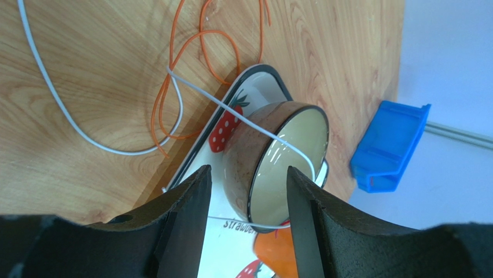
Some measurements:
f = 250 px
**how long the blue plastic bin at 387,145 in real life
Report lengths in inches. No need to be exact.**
10 inches

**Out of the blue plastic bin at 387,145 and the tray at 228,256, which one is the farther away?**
The blue plastic bin

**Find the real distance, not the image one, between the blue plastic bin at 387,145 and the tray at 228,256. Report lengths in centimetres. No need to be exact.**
50 centimetres

